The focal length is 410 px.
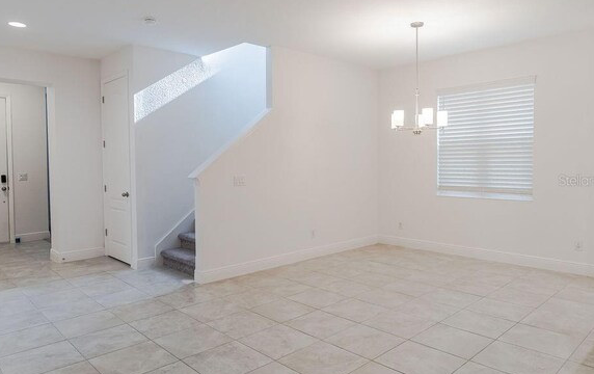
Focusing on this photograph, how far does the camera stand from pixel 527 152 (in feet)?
16.5

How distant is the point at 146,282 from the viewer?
4422 mm

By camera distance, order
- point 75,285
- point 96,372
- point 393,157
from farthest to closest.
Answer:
point 393,157
point 75,285
point 96,372

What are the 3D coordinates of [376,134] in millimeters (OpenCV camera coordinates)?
(1256, -833, 6487)

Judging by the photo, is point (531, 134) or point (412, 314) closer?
point (412, 314)

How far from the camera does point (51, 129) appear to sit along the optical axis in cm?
532

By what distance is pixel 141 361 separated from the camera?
2.67 m

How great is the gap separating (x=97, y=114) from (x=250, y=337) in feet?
13.3

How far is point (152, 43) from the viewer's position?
473 cm

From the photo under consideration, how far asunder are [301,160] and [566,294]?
3188 mm

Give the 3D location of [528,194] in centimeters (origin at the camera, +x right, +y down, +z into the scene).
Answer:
(282, 9, 506)

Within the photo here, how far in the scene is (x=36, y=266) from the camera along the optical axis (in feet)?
16.7

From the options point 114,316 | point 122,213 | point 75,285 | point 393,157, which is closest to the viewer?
point 114,316

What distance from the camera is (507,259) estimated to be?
517cm

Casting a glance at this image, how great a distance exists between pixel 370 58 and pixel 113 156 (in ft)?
12.2

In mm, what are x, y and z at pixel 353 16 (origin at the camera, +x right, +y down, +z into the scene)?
(545, -1651, 3932)

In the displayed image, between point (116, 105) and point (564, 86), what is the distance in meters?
5.36

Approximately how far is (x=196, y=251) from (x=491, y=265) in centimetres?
355

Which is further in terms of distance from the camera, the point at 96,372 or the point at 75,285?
the point at 75,285

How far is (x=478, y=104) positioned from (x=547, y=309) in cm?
280

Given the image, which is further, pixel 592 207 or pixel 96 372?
pixel 592 207

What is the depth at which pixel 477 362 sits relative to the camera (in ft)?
8.79

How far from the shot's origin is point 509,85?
5113 millimetres
